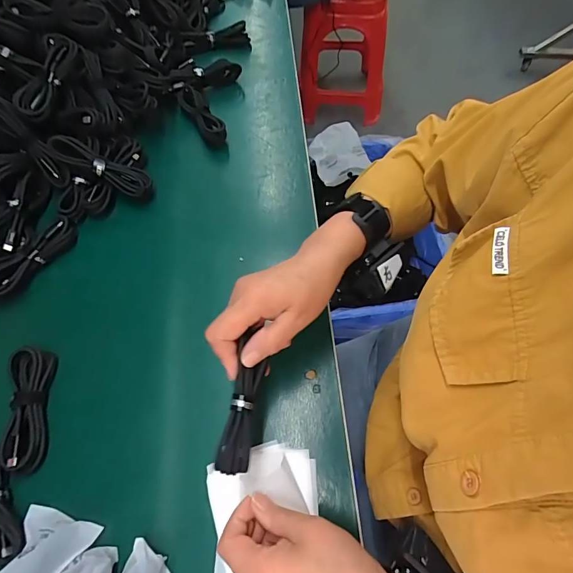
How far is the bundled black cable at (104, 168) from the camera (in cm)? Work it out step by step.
Endpoints: (46, 143), (153, 193)
Actual size ≈ 13.9 cm
Size in pixels = √((153 − 46)² + (193 − 143)²) = 118 px
Focal length ≈ 370 px
Distance = focal length × actual size / size in pixels = 370 × 13.9 / 118 = 43.6 cm
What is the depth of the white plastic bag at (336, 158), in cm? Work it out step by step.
Endpoints: (332, 124), (356, 176)
Actual size ≈ 17.2 cm
Size in pixels = √((356 − 332)² + (176 − 124)²) = 57 px
Distance = focal length × actual size / size in pixels = 370 × 17.2 / 57 = 111.6 cm
